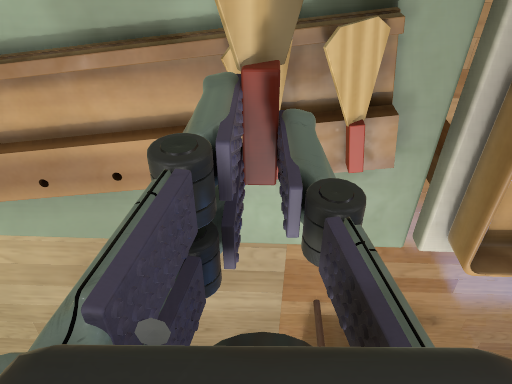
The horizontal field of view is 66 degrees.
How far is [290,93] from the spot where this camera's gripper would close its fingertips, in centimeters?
20.3

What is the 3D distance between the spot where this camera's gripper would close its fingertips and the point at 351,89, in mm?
178

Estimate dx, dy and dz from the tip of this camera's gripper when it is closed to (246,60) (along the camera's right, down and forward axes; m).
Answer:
(-0.004, -0.029, -0.010)

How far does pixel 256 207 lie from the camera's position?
0.402 m

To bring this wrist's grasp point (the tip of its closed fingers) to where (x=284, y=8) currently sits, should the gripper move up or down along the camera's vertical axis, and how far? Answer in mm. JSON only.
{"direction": "up", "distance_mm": 43}

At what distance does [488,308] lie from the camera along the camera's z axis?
5.470ft

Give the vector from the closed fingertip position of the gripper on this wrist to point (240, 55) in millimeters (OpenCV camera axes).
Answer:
(-6, -29, -12)

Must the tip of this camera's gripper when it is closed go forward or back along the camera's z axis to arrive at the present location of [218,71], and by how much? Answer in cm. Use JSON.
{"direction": "forward", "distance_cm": 18.0}

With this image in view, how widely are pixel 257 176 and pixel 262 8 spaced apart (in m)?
0.055

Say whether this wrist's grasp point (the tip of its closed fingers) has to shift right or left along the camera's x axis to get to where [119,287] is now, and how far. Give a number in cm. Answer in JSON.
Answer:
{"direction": "left", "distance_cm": 2.2}

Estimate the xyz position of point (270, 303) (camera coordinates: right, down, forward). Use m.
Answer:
(0.061, 0.470, 1.677)

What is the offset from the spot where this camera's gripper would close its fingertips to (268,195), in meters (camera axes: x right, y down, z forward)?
(0.011, 0.015, 0.261)

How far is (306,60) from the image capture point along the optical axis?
0.306 m

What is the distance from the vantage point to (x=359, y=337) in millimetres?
78

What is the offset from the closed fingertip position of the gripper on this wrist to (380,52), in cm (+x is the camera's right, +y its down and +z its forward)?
(8.7, -8.7, 15.0)

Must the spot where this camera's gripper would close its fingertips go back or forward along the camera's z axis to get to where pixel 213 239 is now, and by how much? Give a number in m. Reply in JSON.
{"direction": "back", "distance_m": 0.028}

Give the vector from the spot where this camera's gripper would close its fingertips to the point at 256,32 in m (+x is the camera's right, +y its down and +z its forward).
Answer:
(-0.001, -0.036, -0.013)

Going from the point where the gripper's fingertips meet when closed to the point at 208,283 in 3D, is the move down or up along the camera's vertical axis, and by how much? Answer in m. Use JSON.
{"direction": "down", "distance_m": 0.037}
